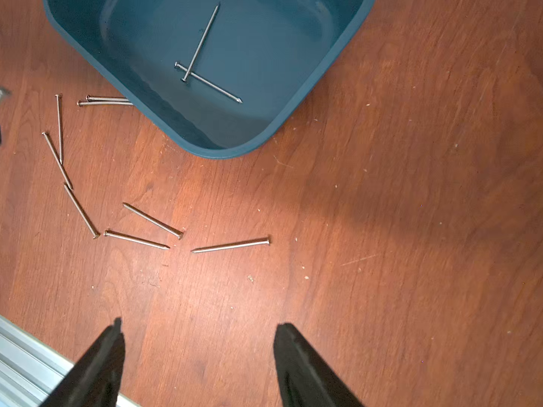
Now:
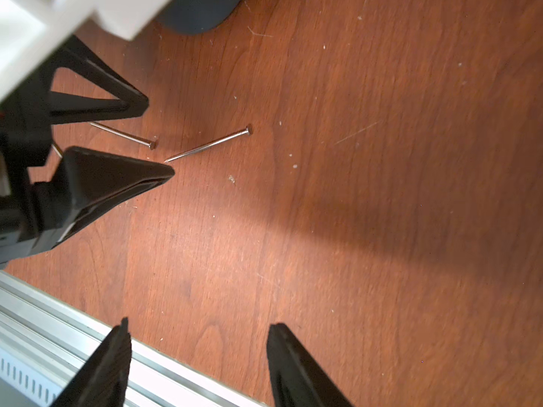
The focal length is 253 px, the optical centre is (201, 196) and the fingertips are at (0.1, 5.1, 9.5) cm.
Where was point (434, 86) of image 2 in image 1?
[421, 236]
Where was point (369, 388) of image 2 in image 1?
out of view
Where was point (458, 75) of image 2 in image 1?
[439, 231]
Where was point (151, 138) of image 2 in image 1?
[179, 228]
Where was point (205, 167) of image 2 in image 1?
[228, 263]
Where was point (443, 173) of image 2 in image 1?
[426, 305]
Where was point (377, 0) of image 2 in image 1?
[379, 160]
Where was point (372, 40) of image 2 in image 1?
[374, 190]
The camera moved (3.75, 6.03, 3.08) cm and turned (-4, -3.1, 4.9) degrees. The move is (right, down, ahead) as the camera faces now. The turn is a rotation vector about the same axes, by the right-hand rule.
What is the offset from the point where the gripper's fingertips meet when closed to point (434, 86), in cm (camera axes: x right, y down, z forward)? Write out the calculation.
Same point in image 1: (421, 236)
Lens distortion: small, but non-square pixels can throw off triangulation
Estimated depth ≈ 14.8 cm
Right of the camera ≈ 13.7 cm
Down from the camera ≈ -6.0 cm
Offset = (right, down, depth) - fingertips = (13.7, -6.0, 14.8) - (0.1, 5.1, 9.5) = (13.6, -11.1, 5.3) cm
Would the fingertips close on that exact spot? no
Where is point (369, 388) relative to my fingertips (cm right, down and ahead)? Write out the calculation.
Same point in image 1: out of view, so can't triangulate
Estimated depth ≈ 17.5 cm
Right of the camera ≈ 11.6 cm
Down from the camera ≈ 12.4 cm
Offset = (right, down, depth) - fingertips = (11.6, 12.4, 17.5) - (0.1, 5.1, 9.5) = (11.5, 7.3, 8.0) cm
Would the fingertips close on that exact spot? no
